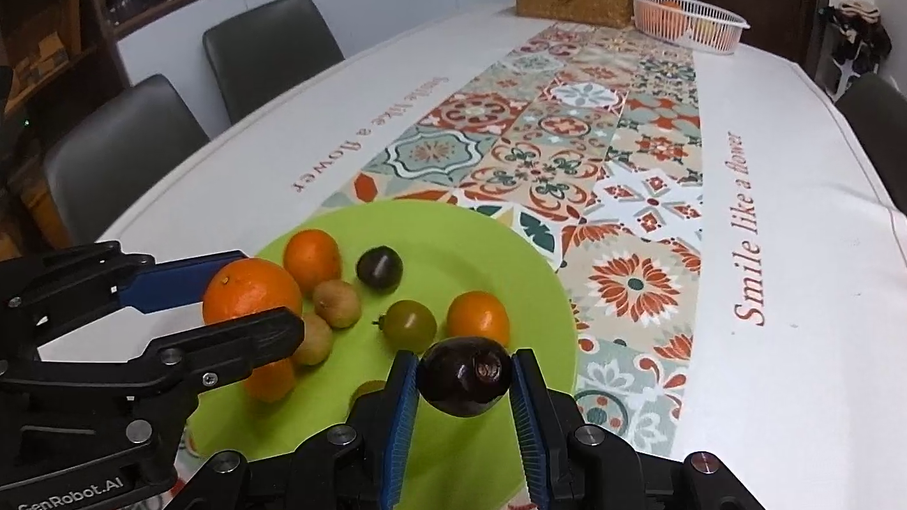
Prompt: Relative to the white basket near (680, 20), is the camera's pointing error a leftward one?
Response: yes

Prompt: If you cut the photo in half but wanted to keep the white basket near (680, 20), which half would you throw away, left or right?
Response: left

